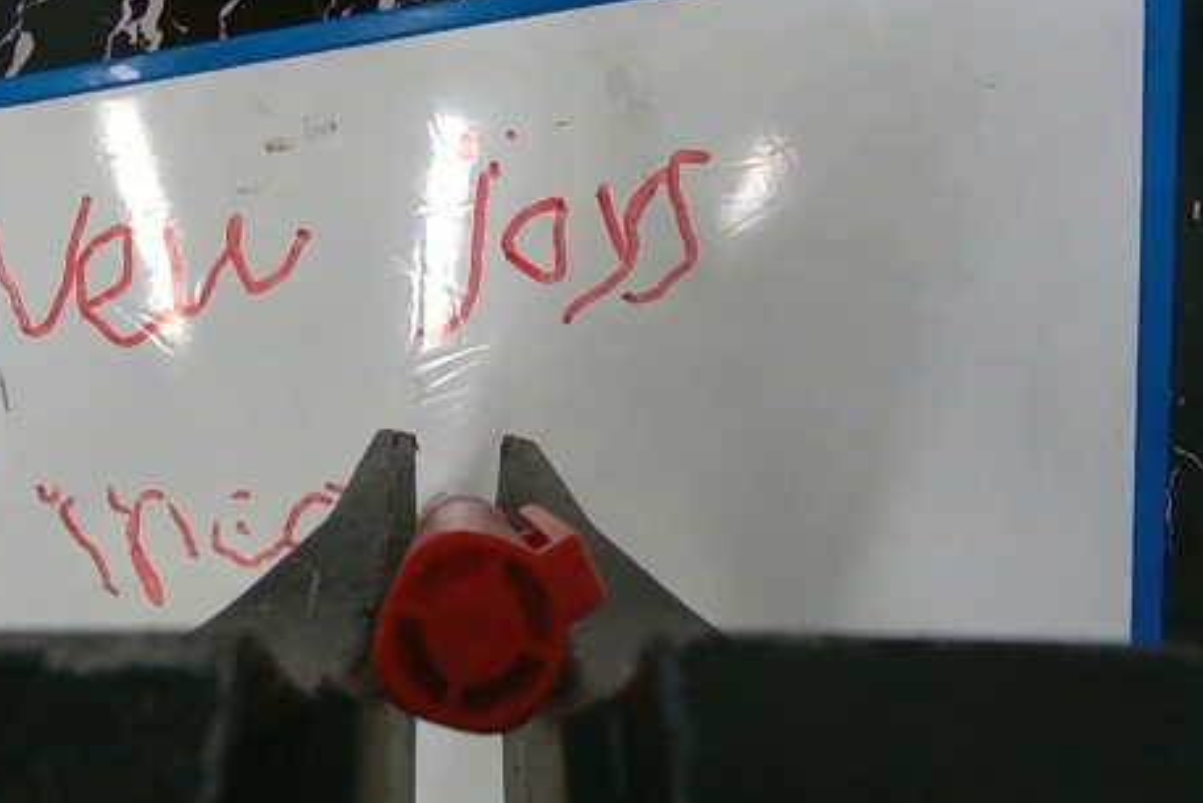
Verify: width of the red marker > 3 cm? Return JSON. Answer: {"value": false}
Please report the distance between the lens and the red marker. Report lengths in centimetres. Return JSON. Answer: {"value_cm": 7.7}
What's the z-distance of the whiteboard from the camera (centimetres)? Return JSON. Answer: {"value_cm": 20.3}
